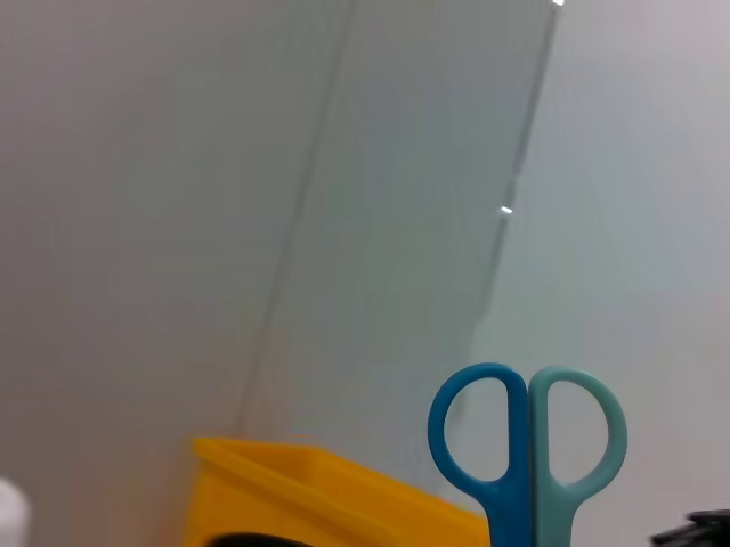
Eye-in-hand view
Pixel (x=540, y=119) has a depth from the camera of 94.1 cm.
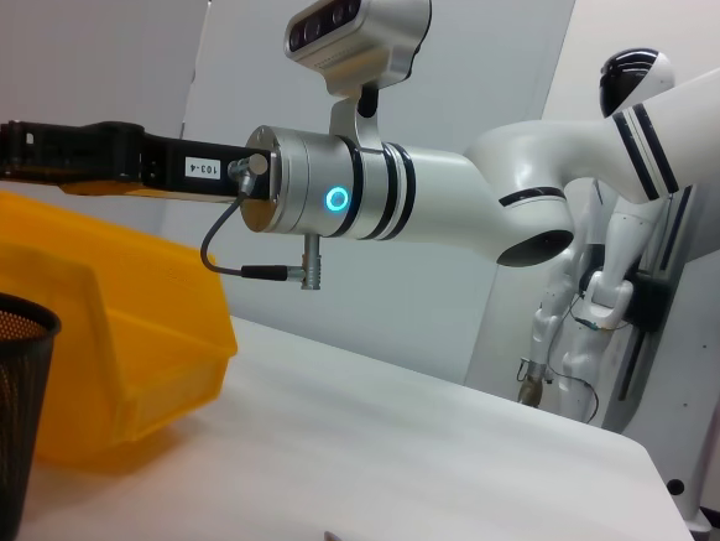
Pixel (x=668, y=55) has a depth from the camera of 235.2 cm.
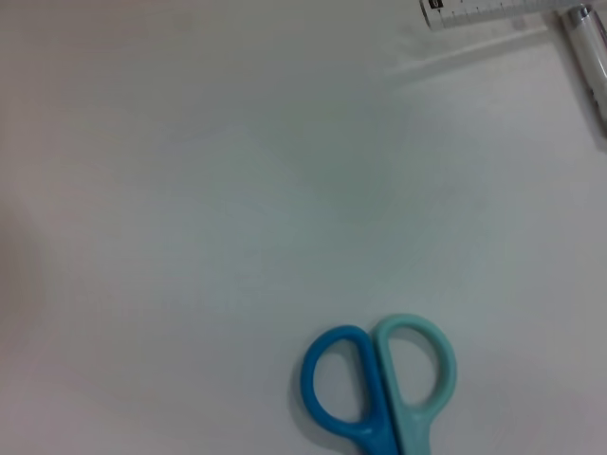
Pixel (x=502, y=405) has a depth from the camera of 20.0 cm.
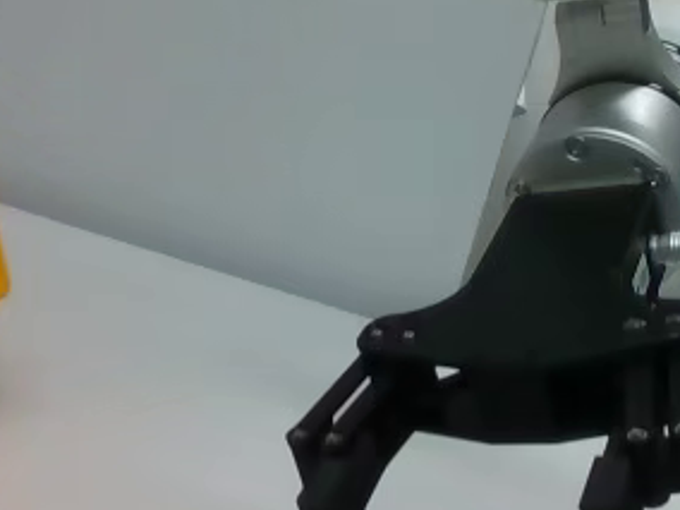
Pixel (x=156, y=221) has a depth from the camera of 90.8 cm.
